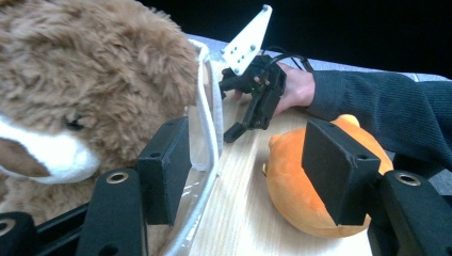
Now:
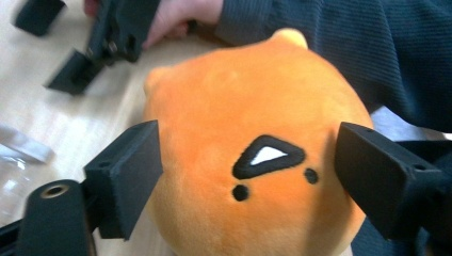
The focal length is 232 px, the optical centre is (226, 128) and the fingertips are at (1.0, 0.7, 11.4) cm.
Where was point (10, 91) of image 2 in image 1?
[201, 137]
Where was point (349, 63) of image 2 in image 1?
[402, 131]
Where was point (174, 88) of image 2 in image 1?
[287, 143]
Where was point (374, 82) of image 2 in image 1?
[424, 146]
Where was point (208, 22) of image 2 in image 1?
[303, 105]
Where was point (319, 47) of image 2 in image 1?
[379, 120]
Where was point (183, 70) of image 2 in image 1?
[291, 135]
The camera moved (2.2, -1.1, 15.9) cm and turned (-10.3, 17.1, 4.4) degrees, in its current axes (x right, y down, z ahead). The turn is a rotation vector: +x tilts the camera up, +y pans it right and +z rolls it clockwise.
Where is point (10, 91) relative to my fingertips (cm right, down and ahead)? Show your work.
Same point in image 1: (201, 137)
Lens distortion: small
Corrected for the turn = (201, 137) rotated by (10.3, -17.1, -4.4) degrees = (125, 99)
Shift in x = 125 - 10 = 115 px
Pixels from centre = 125 - 226 = -101 px
Depth = (focal length * move right - pixels from centre * move ahead) / shift = (232 * 2.2 - (-101) * 15.9) / 115 = (510.4 - (-1605.9)) / 115 = 2116.3 / 115 = 18.4 cm
Right of the camera ≈ -17.3 cm
Down from the camera ≈ -3.0 cm
Offset = (right, down, depth) - fingertips = (-17.3, -3.0, 18.4) - (1.0, 0.7, 11.4) = (-18.3, -3.7, 7.0) cm
Between the fingers? no
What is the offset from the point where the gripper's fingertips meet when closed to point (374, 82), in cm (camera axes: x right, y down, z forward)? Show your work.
Same point in image 1: (424, 146)
Lens distortion: small
Corrected for the turn = (424, 146) rotated by (10.3, -17.1, -4.4) degrees = (326, 94)
Shift in x = 326 - 374 = -48 px
Pixels from centre = 326 - 226 = 100 px
Depth = (focal length * move right - pixels from centre * move ahead) / shift = (232 * 2.2 - 100 * 15.9) / (-48) = (510.4 - 1590) / (-48) = -1079.6 / (-48) = 22.5 cm
Right of the camera ≈ 14.6 cm
Down from the camera ≈ -4.5 cm
Offset = (right, down, depth) - fingertips = (14.6, -4.5, 22.5) - (1.0, 0.7, 11.4) = (13.6, -5.2, 11.1) cm
Between the fingers? no
